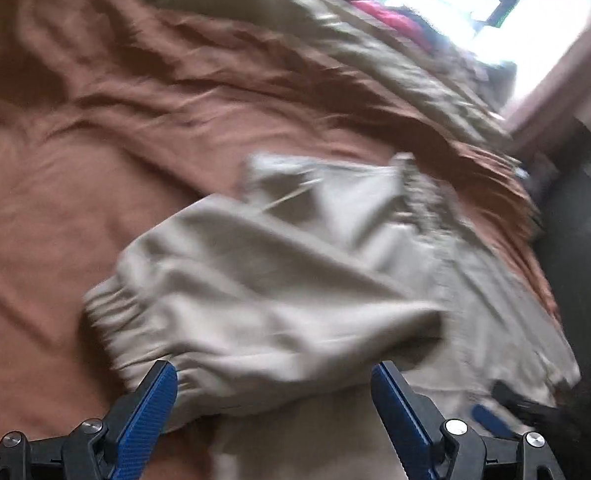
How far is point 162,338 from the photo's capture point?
0.16 metres

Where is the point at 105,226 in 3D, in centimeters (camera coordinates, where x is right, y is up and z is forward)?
(-16.4, 1.6, 23.1)

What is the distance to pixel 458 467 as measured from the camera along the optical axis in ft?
0.16

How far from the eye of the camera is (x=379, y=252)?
1.182 feet

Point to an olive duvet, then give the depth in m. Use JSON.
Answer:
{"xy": [344, 37], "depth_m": 0.760}

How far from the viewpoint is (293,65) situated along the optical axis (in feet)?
1.81

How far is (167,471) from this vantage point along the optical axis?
5.51 inches

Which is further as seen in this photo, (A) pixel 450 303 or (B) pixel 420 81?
(B) pixel 420 81

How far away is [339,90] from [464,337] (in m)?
0.51

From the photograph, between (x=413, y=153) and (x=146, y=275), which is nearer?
(x=146, y=275)

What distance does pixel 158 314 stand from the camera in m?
0.17

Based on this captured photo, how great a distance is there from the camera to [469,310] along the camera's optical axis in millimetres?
404

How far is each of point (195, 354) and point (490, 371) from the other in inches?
16.07

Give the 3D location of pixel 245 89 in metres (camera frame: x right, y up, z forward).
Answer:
(-0.080, 0.261, 0.476)

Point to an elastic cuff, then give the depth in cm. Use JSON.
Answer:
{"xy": [120, 315], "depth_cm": 16.4}

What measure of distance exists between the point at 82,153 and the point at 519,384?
698 millimetres

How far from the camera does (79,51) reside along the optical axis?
1.008ft

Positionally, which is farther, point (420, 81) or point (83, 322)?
point (420, 81)

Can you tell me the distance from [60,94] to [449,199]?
672 millimetres

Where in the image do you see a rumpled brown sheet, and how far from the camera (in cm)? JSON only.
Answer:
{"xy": [21, 186], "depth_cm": 20.7}
